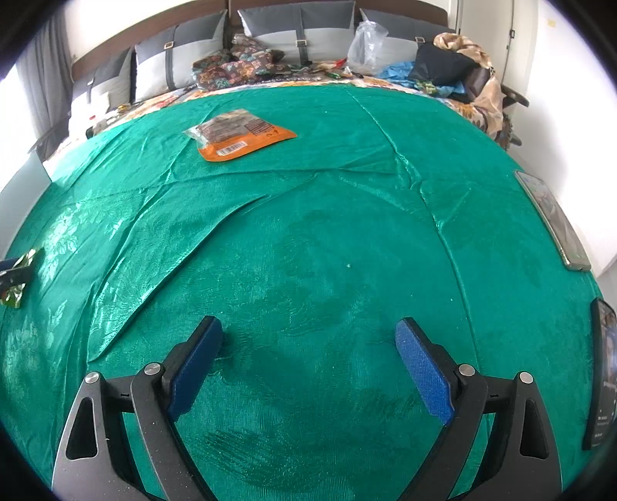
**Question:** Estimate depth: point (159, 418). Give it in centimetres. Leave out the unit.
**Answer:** 4.4

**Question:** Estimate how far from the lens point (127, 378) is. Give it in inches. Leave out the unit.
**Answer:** 2.3

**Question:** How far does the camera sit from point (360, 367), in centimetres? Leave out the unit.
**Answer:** 9.8

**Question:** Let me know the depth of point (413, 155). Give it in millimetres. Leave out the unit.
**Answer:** 212

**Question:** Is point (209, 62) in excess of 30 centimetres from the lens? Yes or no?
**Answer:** yes

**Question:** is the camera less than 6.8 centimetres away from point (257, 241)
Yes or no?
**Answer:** no

